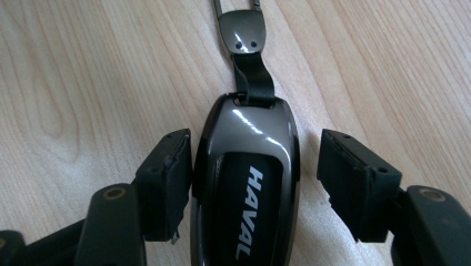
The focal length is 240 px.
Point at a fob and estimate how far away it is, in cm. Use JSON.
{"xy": [246, 181], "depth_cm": 9.0}
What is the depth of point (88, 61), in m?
0.111
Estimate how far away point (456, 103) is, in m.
0.113
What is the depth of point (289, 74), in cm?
11.2
